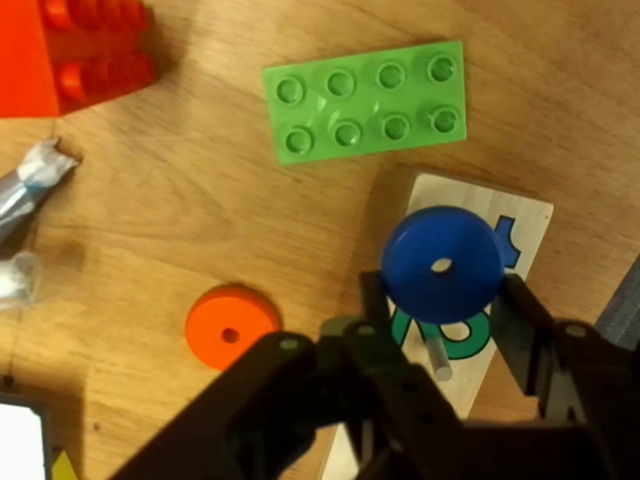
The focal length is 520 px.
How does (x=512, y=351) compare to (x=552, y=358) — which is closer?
(x=552, y=358)

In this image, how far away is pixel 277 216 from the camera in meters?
0.205

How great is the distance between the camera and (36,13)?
0.393 ft

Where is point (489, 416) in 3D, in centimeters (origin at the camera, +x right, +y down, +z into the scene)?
(8.0, 8.3, 24.0)

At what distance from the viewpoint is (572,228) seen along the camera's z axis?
0.669 ft

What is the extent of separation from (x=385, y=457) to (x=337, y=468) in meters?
0.177

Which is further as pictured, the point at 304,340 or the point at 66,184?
the point at 66,184

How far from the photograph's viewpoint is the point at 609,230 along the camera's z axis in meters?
0.204

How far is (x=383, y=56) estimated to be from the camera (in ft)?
0.536

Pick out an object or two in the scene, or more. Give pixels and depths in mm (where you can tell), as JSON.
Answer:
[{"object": "slim round peg", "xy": [439, 358]}, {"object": "wooden table", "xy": [139, 215], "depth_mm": 206}]

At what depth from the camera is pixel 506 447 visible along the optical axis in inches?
3.49

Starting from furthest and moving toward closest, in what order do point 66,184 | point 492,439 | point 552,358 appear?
point 66,184, point 552,358, point 492,439

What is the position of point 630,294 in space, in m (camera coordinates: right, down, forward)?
(0.751, 0.132, 1.219)

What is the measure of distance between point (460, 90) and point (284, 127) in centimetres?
5.9

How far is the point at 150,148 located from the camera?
0.644 ft

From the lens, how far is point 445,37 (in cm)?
17.8

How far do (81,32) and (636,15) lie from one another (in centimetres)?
17.6

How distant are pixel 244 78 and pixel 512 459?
14.9 centimetres
